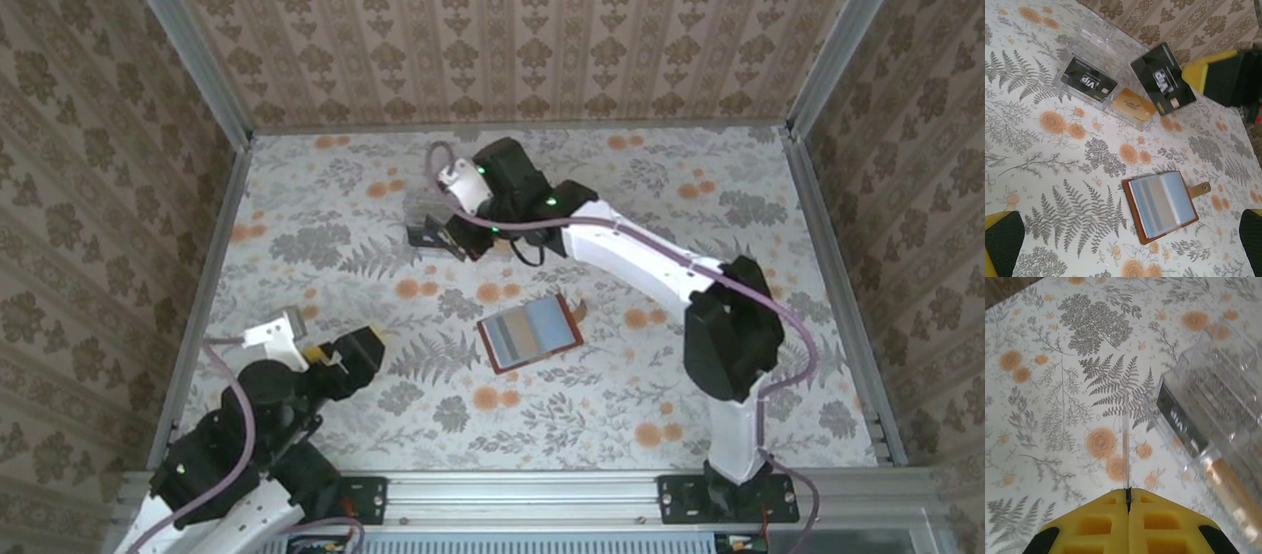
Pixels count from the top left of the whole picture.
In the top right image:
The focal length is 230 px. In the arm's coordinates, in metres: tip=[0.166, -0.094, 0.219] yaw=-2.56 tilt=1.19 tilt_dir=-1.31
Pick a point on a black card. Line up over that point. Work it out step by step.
Black card: at (1164, 78)
Spot straight below the gripper: (1003, 267)
Offset right in the picture: about 0.091 m
Offset up in the picture: about 0.200 m
Picture right, in the arm's axes = (cos(yaw), sin(yaw)) = (cos(-2.56), sin(-2.56)) = (-0.836, -0.549)
Picture up, in the arm's axes = (-sin(yaw), cos(yaw)) = (0.549, -0.836)
Move = offset right * picture right + offset up * picture up = 0.091 * (-0.836, -0.549) + 0.200 * (0.549, -0.836) = (0.034, -0.217) m
Target = tip + move = (0.166, -0.094) + (0.034, -0.217) = (0.200, -0.311) m
Distance to move = sqrt(0.034^2 + (-0.217)^2) = 0.220 m
Lined up to begin with (within 0.02 m)? 0.220 >= 0.02, so no
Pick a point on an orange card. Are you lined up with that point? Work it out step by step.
Orange card: at (1133, 105)
Spot straight below the gripper: (1003, 267)
Offset right in the picture: about 0.146 m
Offset up in the picture: about 0.284 m
Picture right, in the arm's axes = (cos(yaw), sin(yaw)) = (cos(-2.56), sin(-2.56)) = (-0.836, -0.549)
Picture up, in the arm's axes = (-sin(yaw), cos(yaw)) = (0.549, -0.836)
Move = offset right * picture right + offset up * picture up = 0.146 * (-0.836, -0.549) + 0.284 * (0.549, -0.836) = (0.034, -0.318) m
Target = tip + move = (0.166, -0.094) + (0.034, -0.318) = (0.200, -0.412) m
Distance to move = sqrt(0.034^2 + (-0.318)^2) = 0.320 m
Lined up (within 0.02 m)? 0.320 >= 0.02, so no
